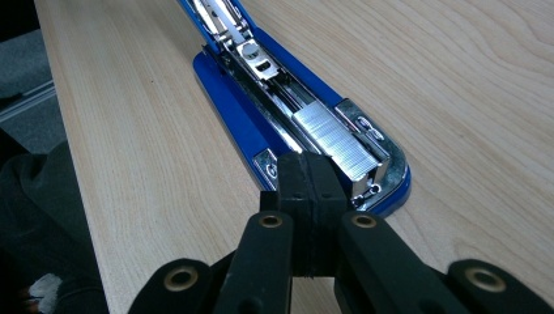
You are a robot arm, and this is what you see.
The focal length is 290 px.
Q1. Say how far the stapler at column 261, row 85 is from the spot at column 18, row 93. (in m) Digits only.
A1. 1.466

Q2. What's the depth of the stapler at column 261, row 85 in this frame? (in m) Digits only.
A2. 0.127

Q3. Distance, the spot at column 214, row 106 to the spot at column 208, row 200? (in m) Digits only.
A3. 0.050

Q4. Let me know the depth of the spot at column 395, row 242. (in m) Digits only.
A4. 0.060

Q5. Which of the spot at column 214, row 106 and the spot at column 319, row 149 is at the front, depth-wise?
A5. spot at column 319, row 149

Q6. What's the range from the camera to the spot at column 211, row 212? (in m) Digits only.
A6. 0.132

Q7. Which one is closer to the lens, the spot at column 208, row 200 or the spot at column 18, row 93, in this image?
A7. spot at column 208, row 200

